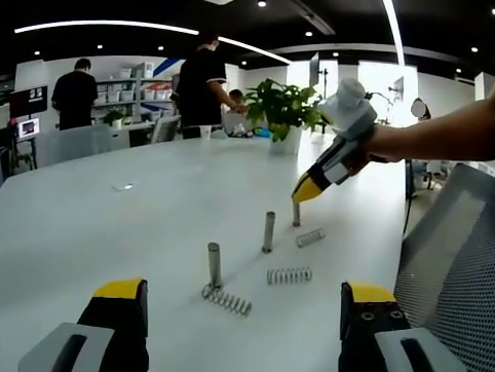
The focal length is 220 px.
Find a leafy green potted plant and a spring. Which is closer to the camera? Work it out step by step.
Leafy green potted plant: pixel (289, 110), depth ≈ 84.0 cm
Spring: pixel (300, 274), depth ≈ 24.7 cm
Compare the depths: 24.7 < 84.0
Closer: spring
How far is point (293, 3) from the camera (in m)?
2.930
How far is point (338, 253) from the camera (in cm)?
28.6
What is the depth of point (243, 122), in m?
1.499
